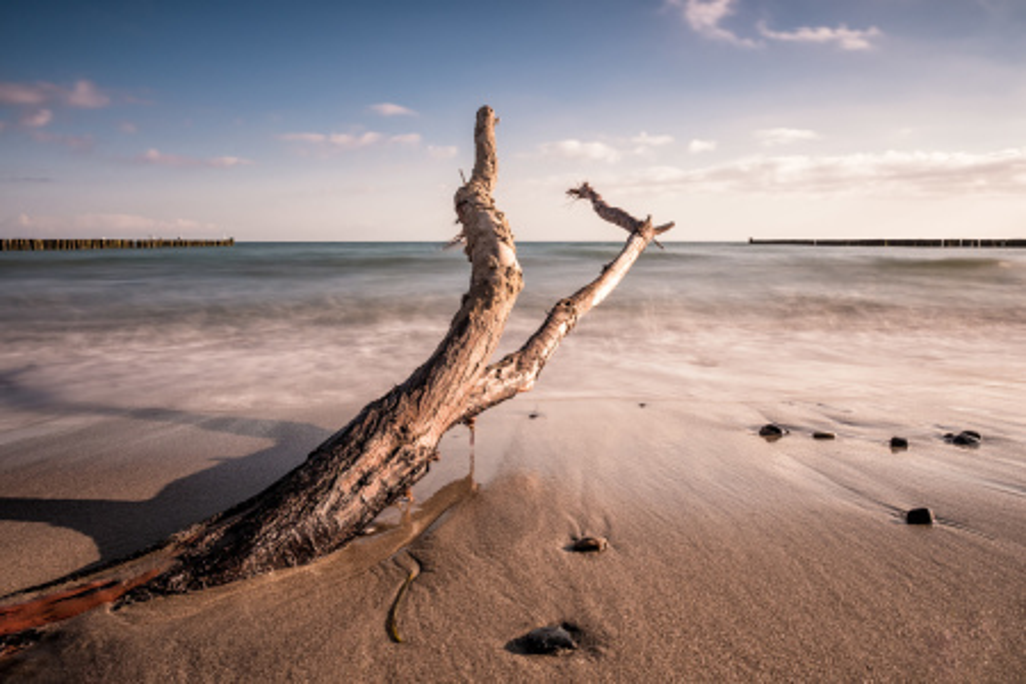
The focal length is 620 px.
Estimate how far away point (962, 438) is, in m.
4.379
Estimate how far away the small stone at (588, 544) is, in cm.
280.1
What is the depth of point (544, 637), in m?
2.104
